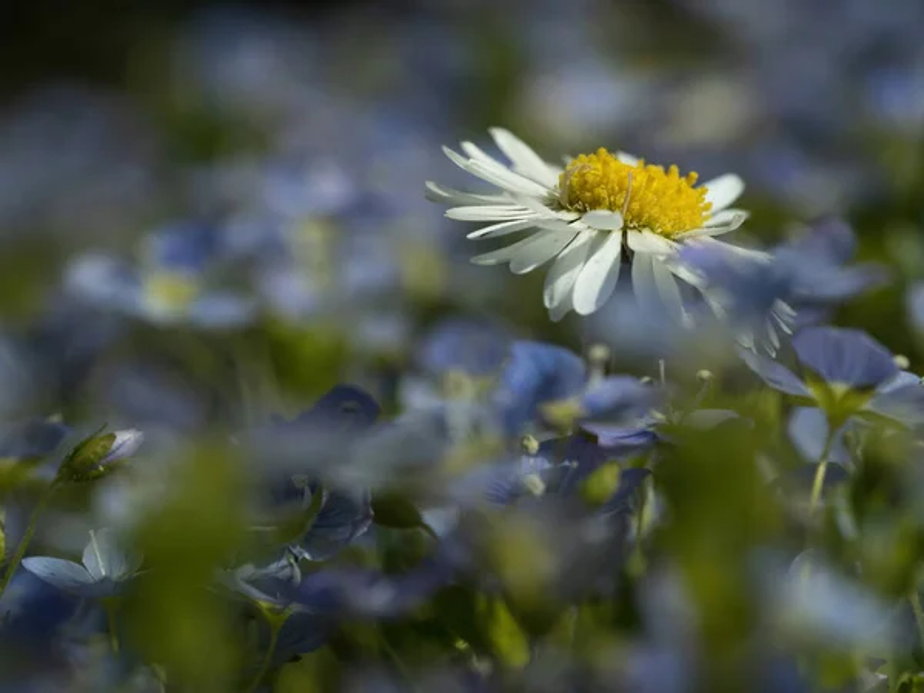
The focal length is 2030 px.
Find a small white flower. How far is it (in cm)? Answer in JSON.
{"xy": [593, 224], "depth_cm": 10.5}
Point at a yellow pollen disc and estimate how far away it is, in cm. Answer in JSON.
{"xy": [641, 191], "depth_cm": 11.1}
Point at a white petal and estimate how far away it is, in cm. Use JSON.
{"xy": [496, 174], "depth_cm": 11.1}
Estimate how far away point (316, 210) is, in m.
0.167
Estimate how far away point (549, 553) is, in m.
0.087
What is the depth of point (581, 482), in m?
0.100
